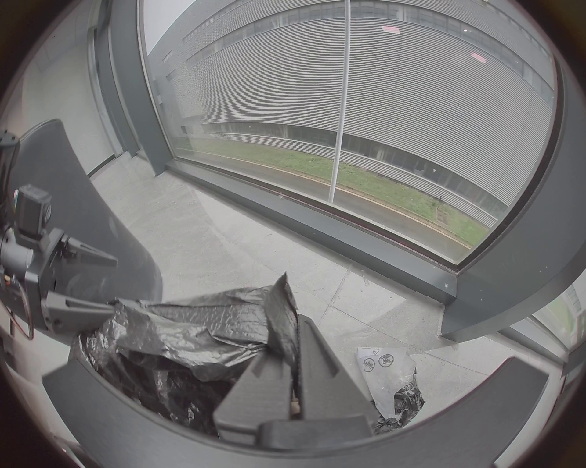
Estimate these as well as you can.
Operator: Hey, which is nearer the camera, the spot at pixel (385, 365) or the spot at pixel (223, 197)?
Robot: the spot at pixel (385, 365)
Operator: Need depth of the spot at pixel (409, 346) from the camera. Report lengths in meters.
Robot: 0.234 m
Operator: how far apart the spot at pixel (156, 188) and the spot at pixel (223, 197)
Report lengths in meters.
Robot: 0.504 m
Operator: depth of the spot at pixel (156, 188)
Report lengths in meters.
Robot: 0.672 m
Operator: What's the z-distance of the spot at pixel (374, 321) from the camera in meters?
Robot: 0.278 m
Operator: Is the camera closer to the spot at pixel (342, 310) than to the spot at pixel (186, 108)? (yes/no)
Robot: yes
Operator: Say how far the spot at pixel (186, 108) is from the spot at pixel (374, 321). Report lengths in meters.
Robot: 0.938 m
